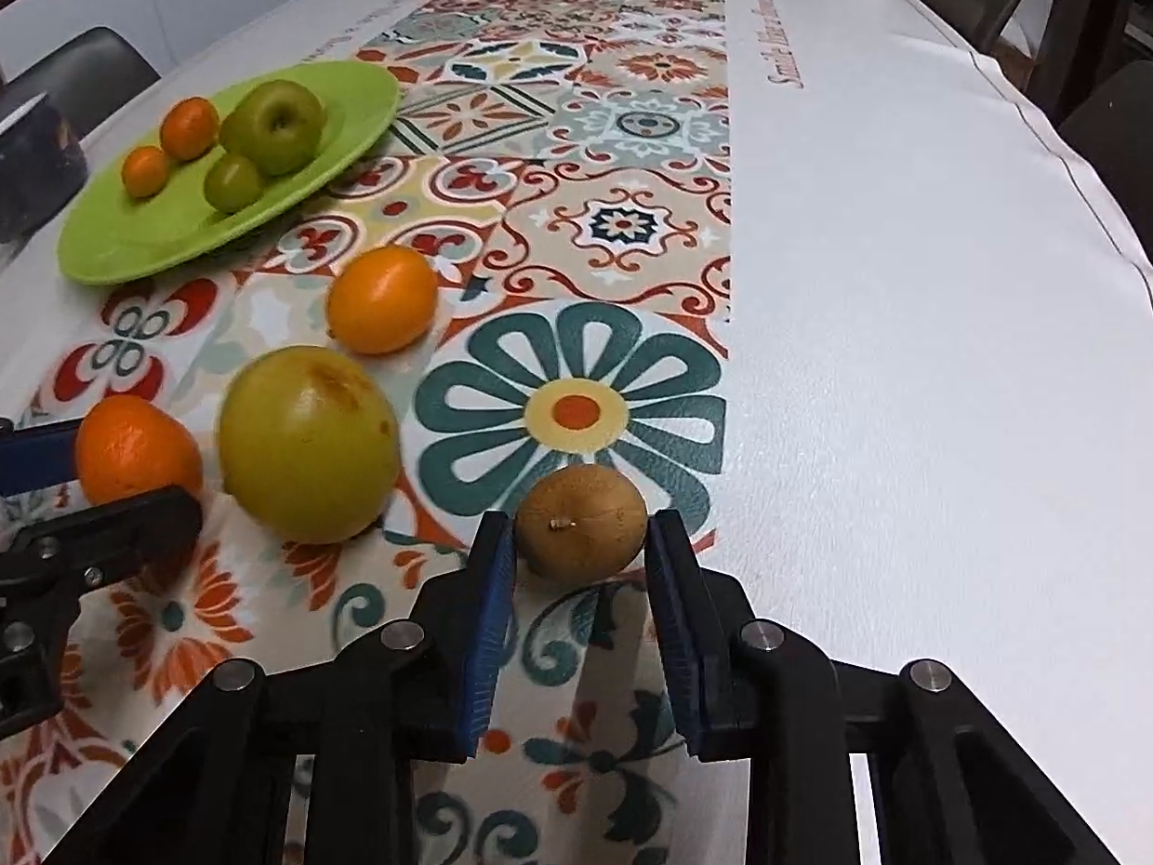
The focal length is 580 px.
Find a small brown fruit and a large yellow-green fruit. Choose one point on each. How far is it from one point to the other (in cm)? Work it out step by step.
Small brown fruit: pixel (579, 524), depth: about 10.8 cm
Large yellow-green fruit: pixel (305, 432), depth: about 11.3 cm
Gap across the image: about 6.1 cm
Depth gap = 11.3 - 10.8 = 0.5 cm
Total distance = sqrt(gap across the image^2 + depth gap^2) = sqrt(6.1^2 + 0.5^2) = 6.1 cm
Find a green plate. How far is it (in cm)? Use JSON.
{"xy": [114, 238], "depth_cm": 22.6}
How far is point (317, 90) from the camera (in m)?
0.301
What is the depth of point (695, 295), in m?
0.194
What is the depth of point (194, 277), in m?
0.213
